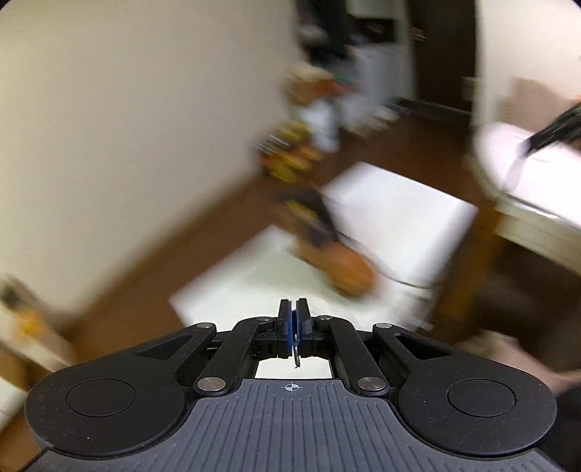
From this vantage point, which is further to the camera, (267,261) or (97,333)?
(97,333)

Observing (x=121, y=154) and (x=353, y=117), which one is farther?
(x=353, y=117)

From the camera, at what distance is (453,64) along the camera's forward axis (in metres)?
2.410

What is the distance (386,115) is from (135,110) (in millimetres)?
2596

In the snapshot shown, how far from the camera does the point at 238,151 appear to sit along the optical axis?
6.976 ft

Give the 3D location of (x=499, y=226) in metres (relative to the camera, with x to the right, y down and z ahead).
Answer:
(0.657, -0.043, 0.684)

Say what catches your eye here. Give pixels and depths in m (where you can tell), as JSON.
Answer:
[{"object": "white table", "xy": [410, 203], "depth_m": 0.668}, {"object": "thin dark lace", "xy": [399, 281]}, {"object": "orange-brown shoe", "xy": [334, 254]}]

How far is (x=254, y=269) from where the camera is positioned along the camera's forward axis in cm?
61.5

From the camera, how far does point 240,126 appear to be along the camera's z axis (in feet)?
6.677

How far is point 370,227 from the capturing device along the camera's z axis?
2.088 ft

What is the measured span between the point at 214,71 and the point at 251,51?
0.371 m

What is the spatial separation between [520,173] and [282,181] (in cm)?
177.7

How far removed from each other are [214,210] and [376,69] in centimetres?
226.1

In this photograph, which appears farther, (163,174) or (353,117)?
(353,117)

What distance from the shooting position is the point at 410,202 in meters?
0.671

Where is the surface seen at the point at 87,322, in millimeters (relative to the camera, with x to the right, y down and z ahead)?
(-1428, 579, 1449)

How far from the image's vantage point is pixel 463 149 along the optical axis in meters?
2.143

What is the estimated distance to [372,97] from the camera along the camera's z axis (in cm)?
261.1
